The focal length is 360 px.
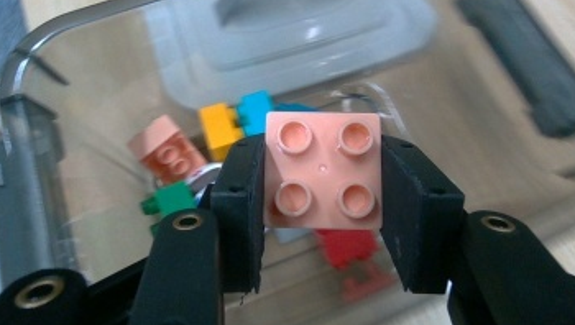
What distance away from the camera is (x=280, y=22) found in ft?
0.991

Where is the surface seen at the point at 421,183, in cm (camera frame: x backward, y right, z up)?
(-7.7, 2.9, -0.4)

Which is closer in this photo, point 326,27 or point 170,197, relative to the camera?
point 170,197

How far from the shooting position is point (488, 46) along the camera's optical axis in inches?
7.46

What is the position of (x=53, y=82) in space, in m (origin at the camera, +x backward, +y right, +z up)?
(-0.161, -0.108, 0.037)

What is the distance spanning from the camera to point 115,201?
25.6 centimetres

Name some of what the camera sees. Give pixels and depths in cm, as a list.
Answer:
- square pink four-stud brick [324, 169]: 10.8 cm

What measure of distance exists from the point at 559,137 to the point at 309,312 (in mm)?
176

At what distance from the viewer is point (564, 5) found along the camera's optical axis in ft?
1.095

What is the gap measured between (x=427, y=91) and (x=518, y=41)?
0.413 ft

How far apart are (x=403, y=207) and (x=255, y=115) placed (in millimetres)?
172

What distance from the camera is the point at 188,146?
23.8cm

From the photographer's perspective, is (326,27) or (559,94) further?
(326,27)

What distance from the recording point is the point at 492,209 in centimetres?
27.0

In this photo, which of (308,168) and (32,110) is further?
(32,110)

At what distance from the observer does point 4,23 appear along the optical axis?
1017mm

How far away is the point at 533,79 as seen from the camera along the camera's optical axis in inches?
6.71

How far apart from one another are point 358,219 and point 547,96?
12.8 cm
